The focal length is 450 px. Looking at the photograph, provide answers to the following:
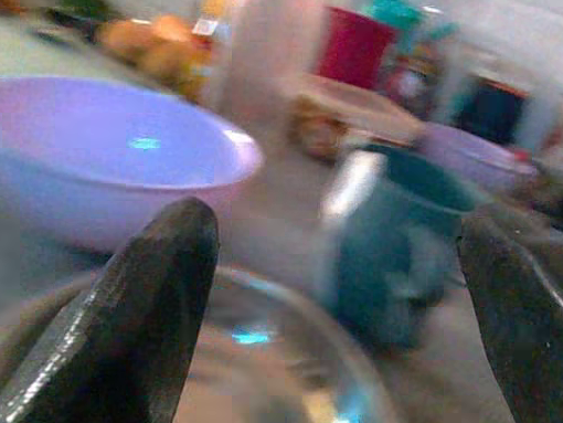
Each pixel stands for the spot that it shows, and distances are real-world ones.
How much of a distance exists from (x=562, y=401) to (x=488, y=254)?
1.09 inches

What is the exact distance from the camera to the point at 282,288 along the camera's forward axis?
227mm

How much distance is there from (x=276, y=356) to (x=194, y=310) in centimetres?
13.5

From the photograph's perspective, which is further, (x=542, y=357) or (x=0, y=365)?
(x=0, y=365)

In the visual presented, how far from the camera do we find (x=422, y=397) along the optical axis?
0.223m

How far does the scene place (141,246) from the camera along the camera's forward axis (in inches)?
2.88

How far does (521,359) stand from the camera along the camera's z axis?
0.070 meters

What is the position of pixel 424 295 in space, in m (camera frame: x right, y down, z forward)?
(0.068, 0.040, 0.212)

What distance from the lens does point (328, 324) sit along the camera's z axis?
21.4 cm

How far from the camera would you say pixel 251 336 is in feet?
0.707

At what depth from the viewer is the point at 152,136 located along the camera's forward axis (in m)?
0.303

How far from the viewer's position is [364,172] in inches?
8.97

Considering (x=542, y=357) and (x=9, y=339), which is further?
(x=9, y=339)

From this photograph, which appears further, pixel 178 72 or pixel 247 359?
pixel 178 72

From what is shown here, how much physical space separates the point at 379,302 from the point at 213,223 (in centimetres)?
15.7

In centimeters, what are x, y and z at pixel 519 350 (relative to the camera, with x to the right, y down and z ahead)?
(3.8, 2.2, 7.1)

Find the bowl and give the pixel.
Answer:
[116, 157]

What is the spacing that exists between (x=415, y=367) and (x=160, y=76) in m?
0.462
